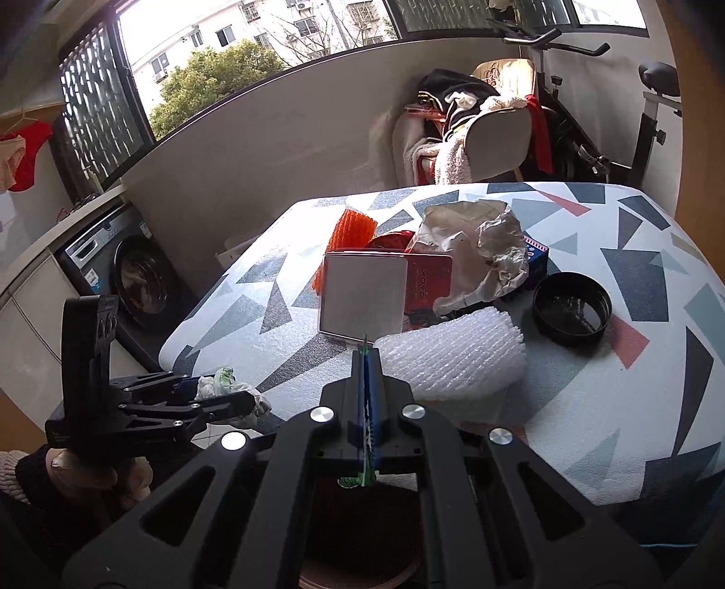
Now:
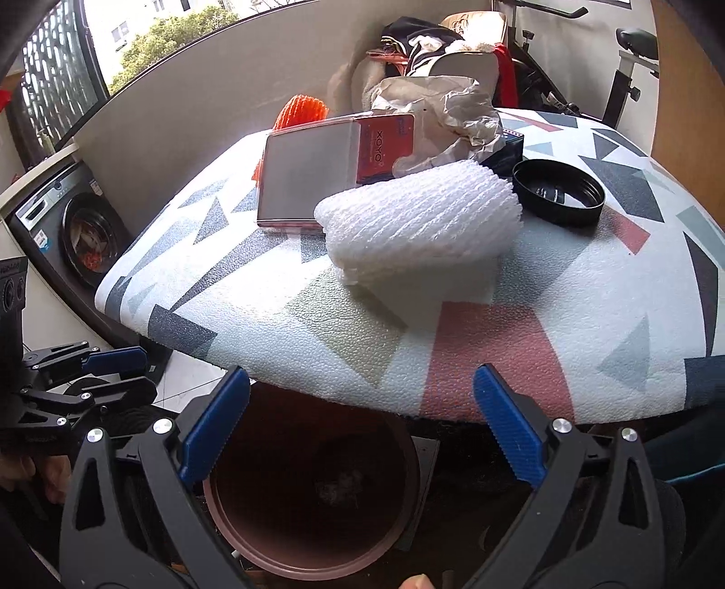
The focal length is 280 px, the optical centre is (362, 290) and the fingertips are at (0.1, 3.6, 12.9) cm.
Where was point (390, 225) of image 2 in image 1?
[427, 381]
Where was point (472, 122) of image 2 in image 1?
[502, 256]
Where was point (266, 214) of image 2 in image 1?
[328, 327]
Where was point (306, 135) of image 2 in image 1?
[360, 262]
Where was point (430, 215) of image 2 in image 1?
[455, 373]
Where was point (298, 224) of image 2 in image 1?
[356, 340]
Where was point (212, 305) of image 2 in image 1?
[287, 401]
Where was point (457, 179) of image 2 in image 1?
[479, 338]
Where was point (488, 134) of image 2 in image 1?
[514, 269]
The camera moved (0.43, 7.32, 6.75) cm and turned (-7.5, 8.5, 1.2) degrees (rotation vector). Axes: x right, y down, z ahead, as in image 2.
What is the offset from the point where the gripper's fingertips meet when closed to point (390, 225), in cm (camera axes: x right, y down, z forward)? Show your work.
Match in image 1: (427, 381)
Lens distortion: small
Corrected for the turn = (427, 381) rotated by (7.5, -8.5, -1.2) degrees = (384, 339)
Parallax in y = 339 - 225 = 114 px
Pixels from centre = 339 - 290 = 49 px
Depth = (focal length * move down - pixels from centre * move ahead) / parallax = (280 * 7.32 - 49 * 6.75) / 114 = (2049.6 - 330.75) / 114 = 1718.85 / 114 = 15.1 cm
Right of the camera = (x - centre x) * depth / focal length = (390 - 362) * 15.1 / 280 = 1.5 cm
Down from the camera = (y - centre y) * depth / focal length = (225 - 290) * 15.1 / 280 = -3.5 cm
Offset = (right, down, depth) - fingertips = (1.5, -3.5, 15.1) - (0.1, 3.6, 12.9) = (1.4, -7.1, 2.2) cm
Between the fingers? no
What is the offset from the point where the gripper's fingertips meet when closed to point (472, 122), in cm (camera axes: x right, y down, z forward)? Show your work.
Match in image 1: (502, 256)
Lens distortion: too large to triangulate
Estimated depth: about 19.3 cm
Right of the camera: about 9.4 cm
Down from the camera: about -14.3 cm
Offset = (right, down, depth) - fingertips = (9.4, -14.3, 19.3) - (0.1, 3.6, 12.9) = (9.3, -17.9, 6.4) cm
Between the fingers? no
